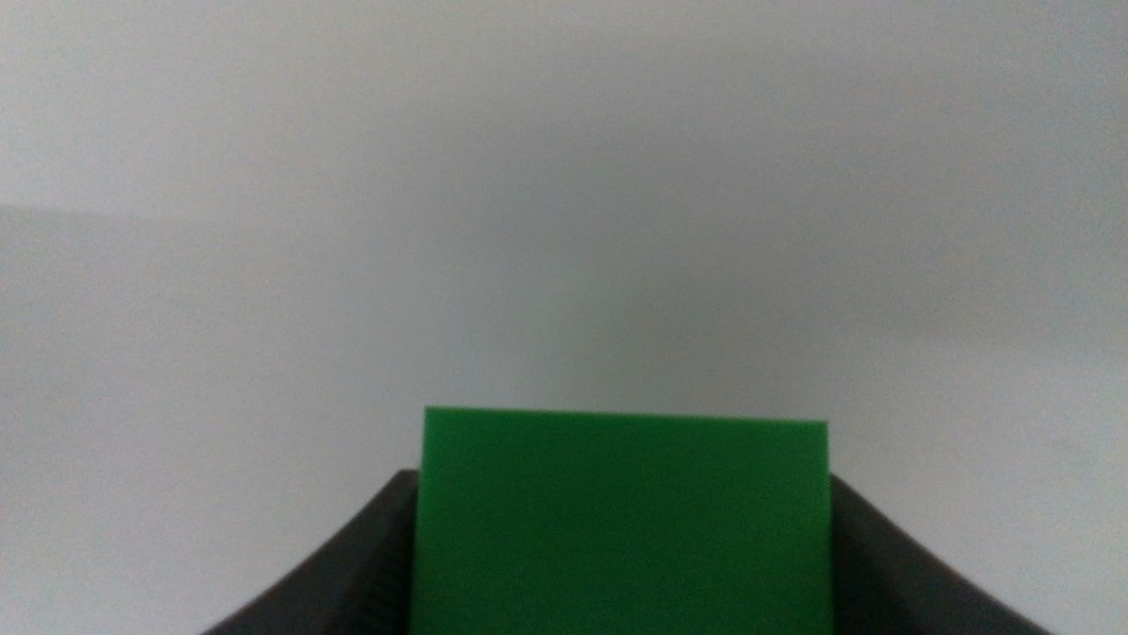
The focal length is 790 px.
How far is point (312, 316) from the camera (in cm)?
18.7
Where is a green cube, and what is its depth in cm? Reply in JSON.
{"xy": [612, 522], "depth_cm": 9.5}
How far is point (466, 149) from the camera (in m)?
0.20
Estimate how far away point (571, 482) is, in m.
0.10
